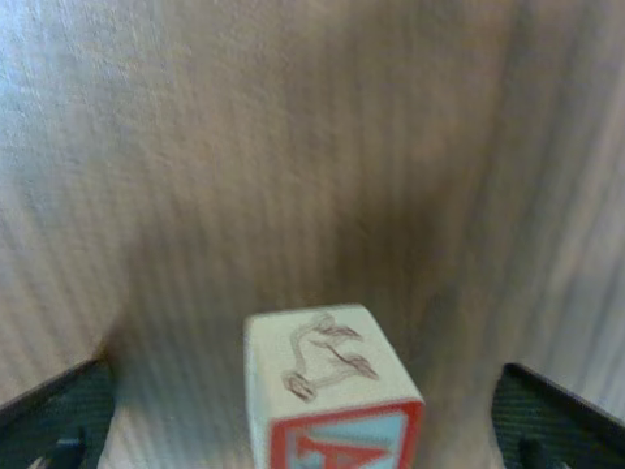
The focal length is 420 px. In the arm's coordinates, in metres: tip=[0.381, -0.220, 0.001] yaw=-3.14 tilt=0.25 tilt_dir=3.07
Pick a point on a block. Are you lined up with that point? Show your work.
Block: pixel (335, 401)
Where the gripper would land: (294, 385)
Offset right in the image ≈ 0.004 m
Offset up in the image ≈ 0.012 m (as if seen from straight overhead; perspective puts the point's pixel below the landing spot)
Image right, in the arm's axes = (cos(yaw), sin(yaw)) = (cos(-3.14), sin(-3.14)) = (-1.000, -0.002)
Image up, in the arm's axes = (-sin(yaw), cos(yaw)) = (0.002, -1.000)
Move = offset right * image right + offset up * image up = 0.004 * (-1.000, -0.002) + 0.012 * (0.002, -1.000) = (-0.004, -0.012) m
Goal = tip + move = (0.381, -0.220) + (-0.004, -0.012) = (0.377, -0.232) m
Distance to move = sqrt((-0.004)^2 + (-0.012)^2) = 0.013 m
Lined up (within 0.02 m)? 0.013 < 0.02, so yes
